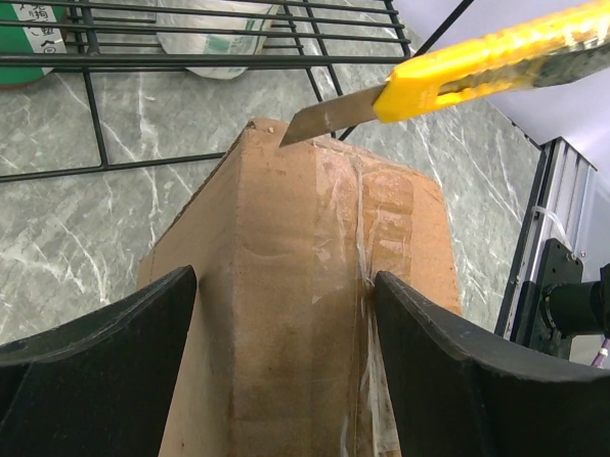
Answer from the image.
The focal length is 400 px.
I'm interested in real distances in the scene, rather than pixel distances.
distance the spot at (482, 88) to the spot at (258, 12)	25.5 cm
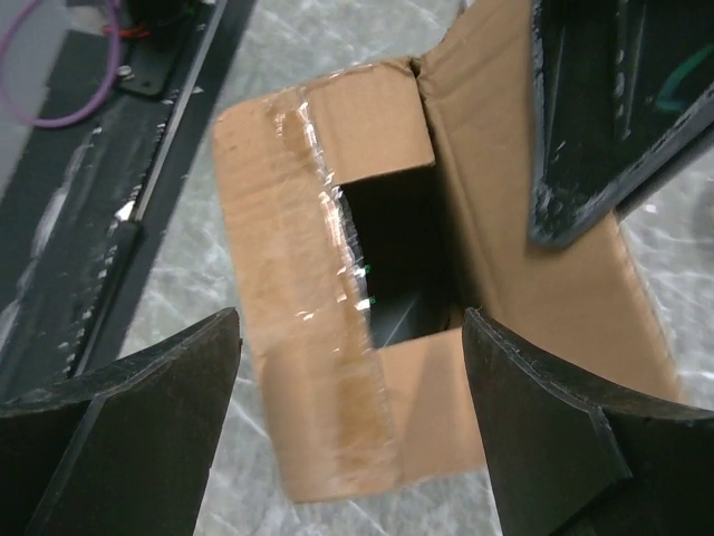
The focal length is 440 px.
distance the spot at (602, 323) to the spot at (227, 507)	35.1 cm
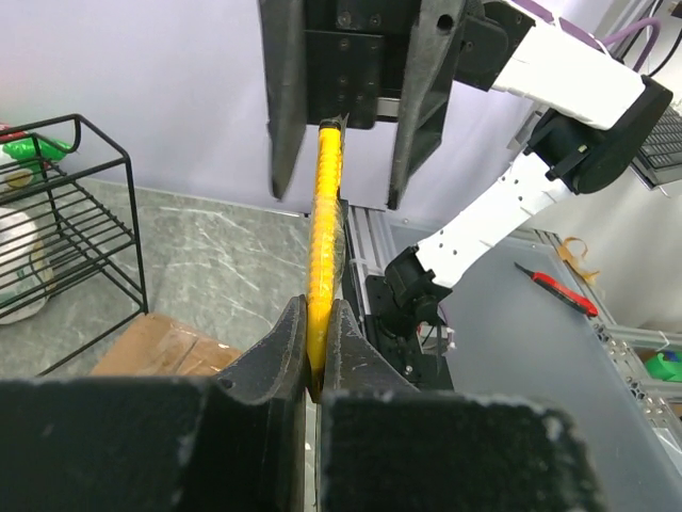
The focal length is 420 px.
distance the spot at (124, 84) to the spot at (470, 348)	68.8 cm
